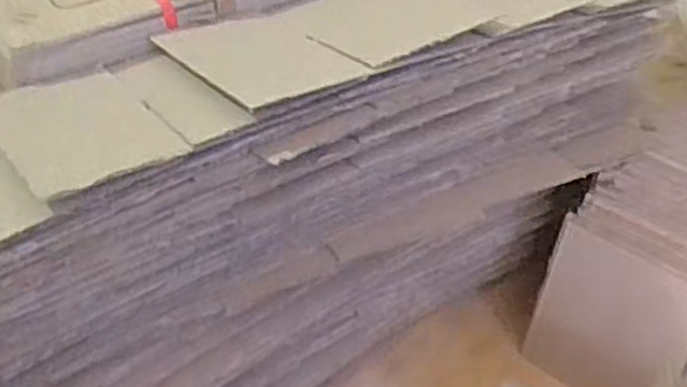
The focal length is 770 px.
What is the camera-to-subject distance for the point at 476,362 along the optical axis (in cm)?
62.1

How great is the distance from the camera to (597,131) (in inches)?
24.04

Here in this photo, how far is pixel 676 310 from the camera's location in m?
0.526

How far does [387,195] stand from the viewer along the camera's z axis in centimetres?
50.6

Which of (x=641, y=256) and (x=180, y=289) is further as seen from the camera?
(x=641, y=256)

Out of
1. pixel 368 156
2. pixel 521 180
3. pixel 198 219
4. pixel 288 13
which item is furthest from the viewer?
pixel 521 180

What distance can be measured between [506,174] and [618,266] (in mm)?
99

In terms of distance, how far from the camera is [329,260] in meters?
0.507

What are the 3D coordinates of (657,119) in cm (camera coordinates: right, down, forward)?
(25.6, -6.0, 64.4)

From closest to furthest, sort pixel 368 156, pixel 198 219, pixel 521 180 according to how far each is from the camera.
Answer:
pixel 198 219
pixel 368 156
pixel 521 180

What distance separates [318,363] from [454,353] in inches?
4.81

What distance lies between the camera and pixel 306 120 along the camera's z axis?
42.9 cm

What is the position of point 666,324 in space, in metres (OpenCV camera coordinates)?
(0.216, 0.087, 0.533)

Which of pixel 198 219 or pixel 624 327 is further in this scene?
pixel 624 327

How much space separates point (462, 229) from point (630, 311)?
12.7 cm

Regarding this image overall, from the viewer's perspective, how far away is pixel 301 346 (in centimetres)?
54.0

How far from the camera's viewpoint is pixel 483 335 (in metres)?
0.642

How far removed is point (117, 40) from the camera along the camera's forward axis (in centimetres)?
48.0

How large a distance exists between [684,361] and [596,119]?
0.607ft

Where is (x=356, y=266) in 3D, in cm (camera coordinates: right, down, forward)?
(0.8, 4.9, 52.9)

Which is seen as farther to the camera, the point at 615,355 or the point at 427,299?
the point at 427,299

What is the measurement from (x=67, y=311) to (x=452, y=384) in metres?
0.317

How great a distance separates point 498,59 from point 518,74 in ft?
0.085
